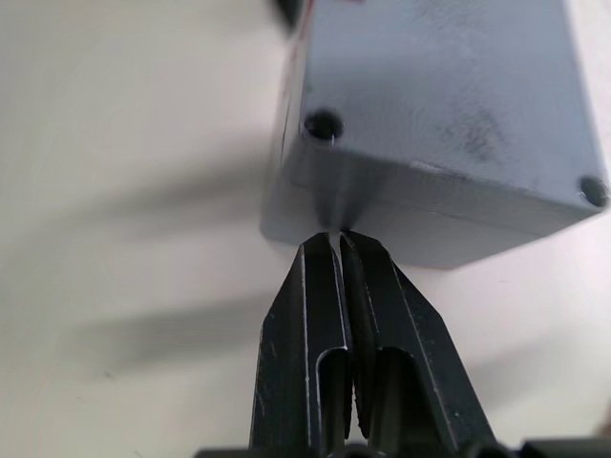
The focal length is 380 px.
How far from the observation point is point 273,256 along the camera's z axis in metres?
0.110

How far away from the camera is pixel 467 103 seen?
0.075 metres

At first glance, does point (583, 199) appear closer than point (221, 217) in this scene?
Yes

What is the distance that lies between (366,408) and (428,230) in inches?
1.72

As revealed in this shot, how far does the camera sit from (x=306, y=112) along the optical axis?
6.4 centimetres

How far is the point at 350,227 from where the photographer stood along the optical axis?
3.69 inches

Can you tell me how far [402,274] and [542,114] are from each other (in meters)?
0.047

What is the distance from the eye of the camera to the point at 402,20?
7.8 cm

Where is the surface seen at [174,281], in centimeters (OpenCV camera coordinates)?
(-3.6, 1.4, 10.1)

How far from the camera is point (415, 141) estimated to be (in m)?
0.068

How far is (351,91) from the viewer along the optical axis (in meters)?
0.068

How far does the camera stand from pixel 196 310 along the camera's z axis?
0.099 meters

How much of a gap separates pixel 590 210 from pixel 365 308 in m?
0.051

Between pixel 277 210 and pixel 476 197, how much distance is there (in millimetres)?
44

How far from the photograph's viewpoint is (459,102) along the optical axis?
75 millimetres

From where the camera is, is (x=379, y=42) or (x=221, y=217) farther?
(x=221, y=217)

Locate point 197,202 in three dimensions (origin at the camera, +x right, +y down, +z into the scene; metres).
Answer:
(-0.032, -0.007, 0.110)

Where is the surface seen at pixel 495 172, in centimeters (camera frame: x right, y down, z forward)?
(3.6, -1.1, 7.1)

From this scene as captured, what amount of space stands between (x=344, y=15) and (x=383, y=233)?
0.164 ft

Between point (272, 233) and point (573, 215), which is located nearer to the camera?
point (573, 215)

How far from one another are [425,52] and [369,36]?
12 mm
